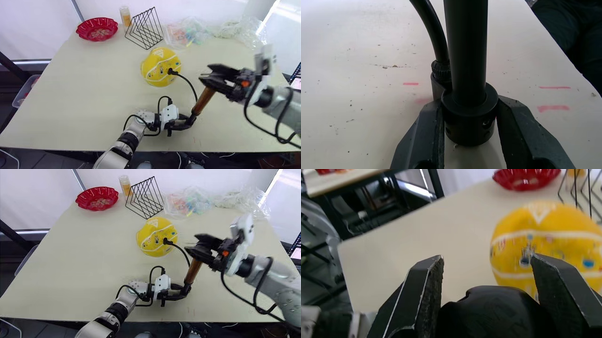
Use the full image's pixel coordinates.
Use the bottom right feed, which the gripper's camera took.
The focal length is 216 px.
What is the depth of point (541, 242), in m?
0.281
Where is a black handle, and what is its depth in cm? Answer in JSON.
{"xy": [493, 331], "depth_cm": 6.7}
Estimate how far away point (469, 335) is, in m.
0.067
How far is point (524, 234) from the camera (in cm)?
29.0
